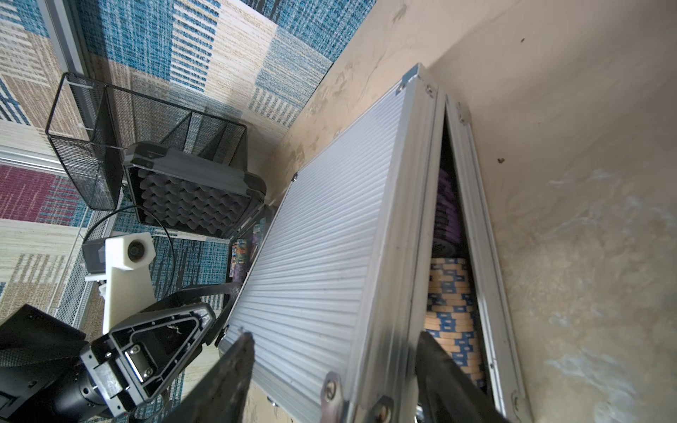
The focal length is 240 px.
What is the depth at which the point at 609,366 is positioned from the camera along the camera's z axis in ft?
0.387

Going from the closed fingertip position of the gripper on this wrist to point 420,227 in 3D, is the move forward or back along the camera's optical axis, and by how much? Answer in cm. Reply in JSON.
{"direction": "forward", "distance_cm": 3.5}

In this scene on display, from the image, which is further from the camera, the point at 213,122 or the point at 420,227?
the point at 213,122

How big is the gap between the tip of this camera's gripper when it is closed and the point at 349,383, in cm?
1.3

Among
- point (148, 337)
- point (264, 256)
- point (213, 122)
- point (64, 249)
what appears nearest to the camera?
point (148, 337)

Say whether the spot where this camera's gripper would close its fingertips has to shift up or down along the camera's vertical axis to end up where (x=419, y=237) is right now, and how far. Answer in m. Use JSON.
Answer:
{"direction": "up", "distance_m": 0.037}

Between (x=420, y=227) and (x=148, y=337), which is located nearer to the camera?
(x=420, y=227)

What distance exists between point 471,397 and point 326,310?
9.0 centimetres

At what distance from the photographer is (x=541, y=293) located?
143mm

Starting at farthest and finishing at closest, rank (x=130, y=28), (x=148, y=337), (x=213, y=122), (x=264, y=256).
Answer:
(x=213, y=122)
(x=130, y=28)
(x=264, y=256)
(x=148, y=337)

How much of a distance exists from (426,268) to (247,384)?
0.092m

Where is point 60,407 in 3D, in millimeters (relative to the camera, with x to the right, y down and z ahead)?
(-263, 177, 227)

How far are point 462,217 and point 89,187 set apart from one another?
2.323ft

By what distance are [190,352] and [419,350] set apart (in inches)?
8.47

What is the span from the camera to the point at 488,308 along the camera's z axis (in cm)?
14.1

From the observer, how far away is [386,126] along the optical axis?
18.8 centimetres

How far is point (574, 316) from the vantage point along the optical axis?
0.427 feet

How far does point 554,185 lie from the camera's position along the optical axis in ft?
0.479

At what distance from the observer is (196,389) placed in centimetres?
6.5

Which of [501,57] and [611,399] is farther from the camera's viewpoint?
[501,57]

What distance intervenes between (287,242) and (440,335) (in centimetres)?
16.2

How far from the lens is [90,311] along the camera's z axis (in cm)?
61.7

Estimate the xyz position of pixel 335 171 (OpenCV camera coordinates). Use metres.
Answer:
(0.002, -0.035, 0.235)

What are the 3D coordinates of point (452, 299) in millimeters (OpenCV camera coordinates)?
(74, 52, 149)

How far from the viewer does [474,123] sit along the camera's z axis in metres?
0.194

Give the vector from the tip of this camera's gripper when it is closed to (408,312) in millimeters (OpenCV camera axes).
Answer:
(33, -7, 13)

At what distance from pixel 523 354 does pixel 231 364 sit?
6.67 inches
